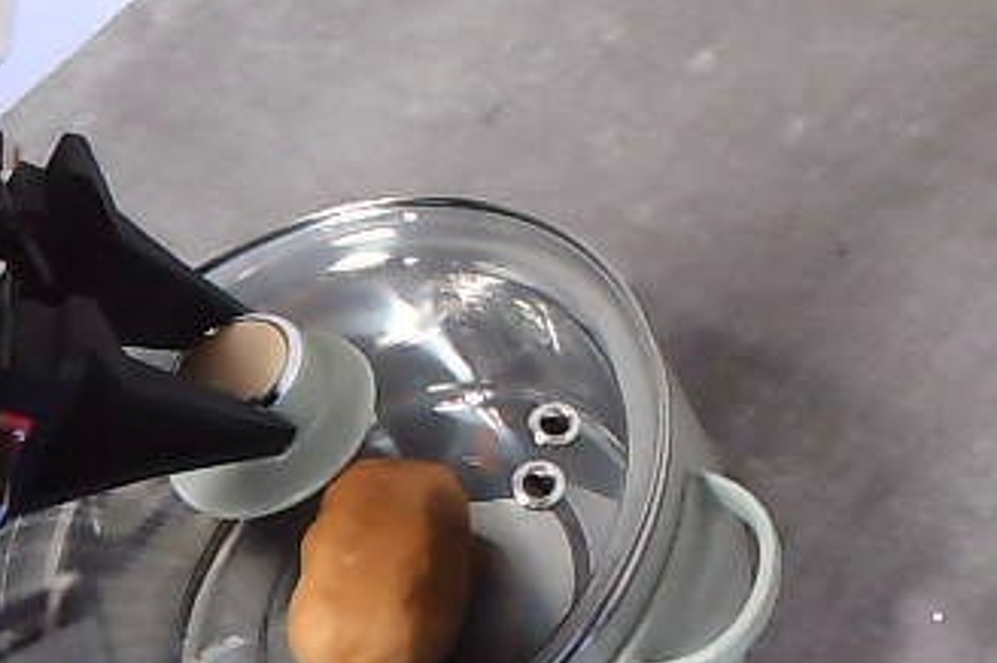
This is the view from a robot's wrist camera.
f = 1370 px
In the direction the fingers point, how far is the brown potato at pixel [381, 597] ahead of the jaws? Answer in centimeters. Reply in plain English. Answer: Along the tool axis, the brown potato at pixel [381, 597] sits beyond the tool tip by 28.2 cm.
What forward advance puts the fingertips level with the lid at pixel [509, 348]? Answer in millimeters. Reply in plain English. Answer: Along the tool axis, the lid at pixel [509, 348] sits beyond the tool tip by 367 mm.
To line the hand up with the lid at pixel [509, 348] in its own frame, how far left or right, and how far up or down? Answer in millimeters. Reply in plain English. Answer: The alignment correction needed for the lid at pixel [509, 348] in the gripper's frame is 27 mm left and 113 mm down.
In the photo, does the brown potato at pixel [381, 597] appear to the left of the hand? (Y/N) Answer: Y.
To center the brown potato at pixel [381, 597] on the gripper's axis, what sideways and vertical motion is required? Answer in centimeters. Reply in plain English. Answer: To center the brown potato at pixel [381, 597] on the tool axis, the gripper moves 6.7 cm left and 17.0 cm down.
